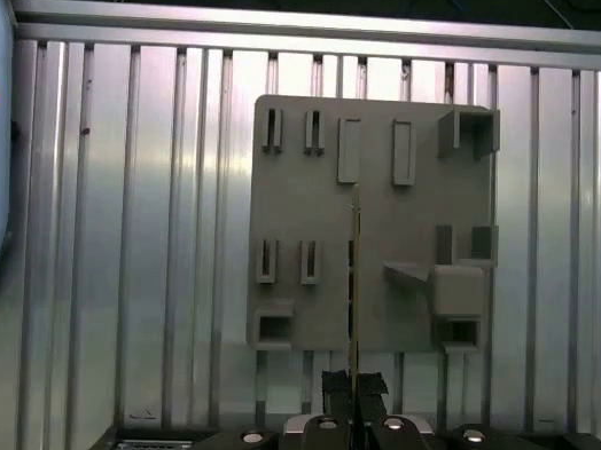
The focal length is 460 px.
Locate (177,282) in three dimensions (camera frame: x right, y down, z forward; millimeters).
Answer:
(-105, 49, 394)

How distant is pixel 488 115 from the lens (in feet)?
1.163

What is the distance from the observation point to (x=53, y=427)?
392 mm

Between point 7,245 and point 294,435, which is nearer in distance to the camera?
point 294,435

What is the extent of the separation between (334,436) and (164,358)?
32.0 centimetres

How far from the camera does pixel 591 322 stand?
0.393 meters

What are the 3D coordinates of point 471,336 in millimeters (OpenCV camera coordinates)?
(138, 89, 357)

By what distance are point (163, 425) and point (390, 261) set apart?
239 millimetres

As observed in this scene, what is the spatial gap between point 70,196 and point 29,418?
19.0 centimetres

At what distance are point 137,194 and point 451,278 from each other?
0.897 feet

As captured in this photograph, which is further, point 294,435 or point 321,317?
point 321,317

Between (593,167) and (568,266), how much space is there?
3.68 inches

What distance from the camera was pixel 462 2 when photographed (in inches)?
48.94

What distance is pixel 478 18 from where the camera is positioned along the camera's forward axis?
1243 mm

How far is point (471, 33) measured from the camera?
1.305 ft

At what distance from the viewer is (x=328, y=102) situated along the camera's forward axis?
15.34 inches

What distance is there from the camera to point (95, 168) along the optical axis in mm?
396

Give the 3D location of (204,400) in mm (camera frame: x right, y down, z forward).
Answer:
(-81, 150, 392)

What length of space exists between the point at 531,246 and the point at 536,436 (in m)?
0.163

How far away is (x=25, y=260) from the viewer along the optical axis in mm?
394
